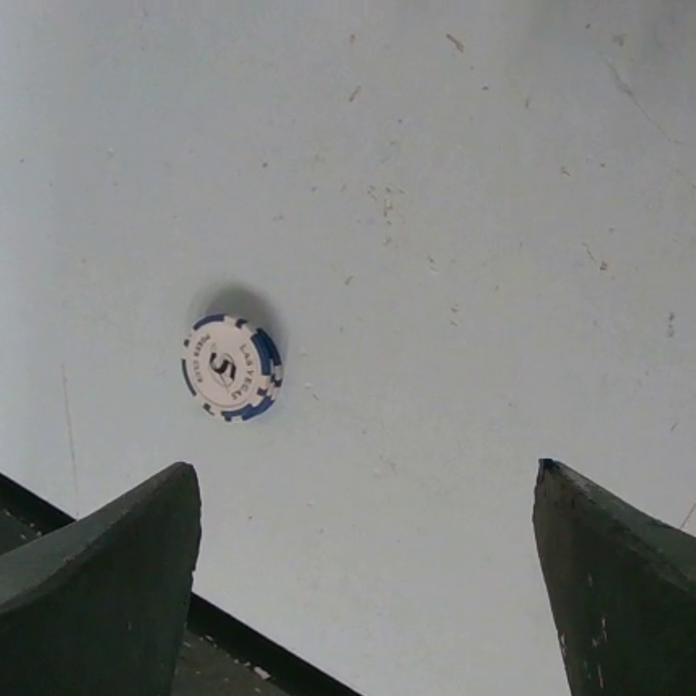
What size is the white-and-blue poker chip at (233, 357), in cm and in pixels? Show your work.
Physical size: about 4.0 cm
Edges: (233, 317), (233, 420)
Size in the image = 420 - 317 = 103 px
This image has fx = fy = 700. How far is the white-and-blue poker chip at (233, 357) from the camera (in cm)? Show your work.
Distance from the camera = focal length * physical size / size in the image = 700 * 4.0 / 103 = 27.2 cm
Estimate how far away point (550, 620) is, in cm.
24.7
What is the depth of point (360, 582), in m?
0.278
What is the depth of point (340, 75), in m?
0.237
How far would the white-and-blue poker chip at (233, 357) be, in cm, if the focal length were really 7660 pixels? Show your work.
Distance from the camera = focal length * physical size / size in the image = 7660 * 4.0 / 103 = 297.5 cm
